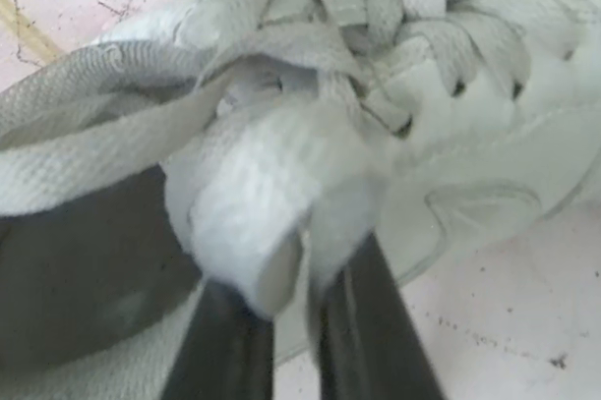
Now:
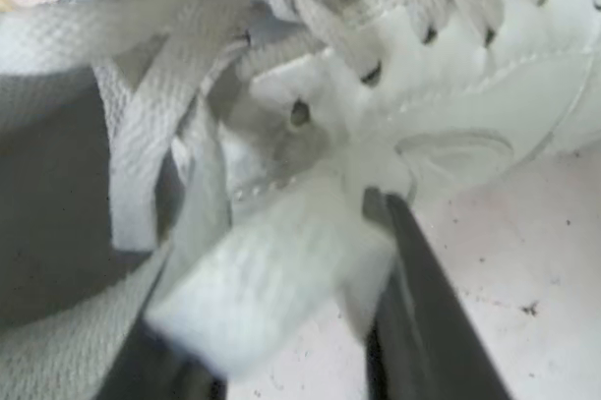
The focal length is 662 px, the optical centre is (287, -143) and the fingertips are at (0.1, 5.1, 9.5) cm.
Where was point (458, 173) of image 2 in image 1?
[487, 224]
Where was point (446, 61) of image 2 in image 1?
[474, 114]
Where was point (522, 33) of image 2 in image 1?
[549, 88]
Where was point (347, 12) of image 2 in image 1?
[378, 65]
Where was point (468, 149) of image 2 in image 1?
[496, 201]
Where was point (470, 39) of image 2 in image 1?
[498, 93]
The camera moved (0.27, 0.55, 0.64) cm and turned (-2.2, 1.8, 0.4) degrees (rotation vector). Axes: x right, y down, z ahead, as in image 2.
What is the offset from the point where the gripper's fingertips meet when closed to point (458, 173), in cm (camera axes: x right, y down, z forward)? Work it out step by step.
In image 1: (487, 224)
Lens distortion: small, but non-square pixels can throw off triangulation
Depth: about 13.4 cm
Right of the camera: about 3.5 cm
Down from the camera: about 6.0 cm
From the fingertips = (right, down, depth) - fingertips = (3.5, 6.0, 13.4) - (0.1, 5.1, 9.5) = (3.4, 0.9, 3.9) cm
Between the fingers? no
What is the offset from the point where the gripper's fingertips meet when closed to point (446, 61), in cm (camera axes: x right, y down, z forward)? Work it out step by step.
In image 1: (474, 114)
Lens distortion: small, but non-square pixels can throw off triangulation
Depth: about 12.1 cm
Right of the camera: about 2.9 cm
Down from the camera: about 3.5 cm
From the fingertips = (right, down, depth) - fingertips = (2.9, 3.5, 12.1) - (0.1, 5.1, 9.5) = (2.8, -1.6, 2.6) cm
Between the fingers? no
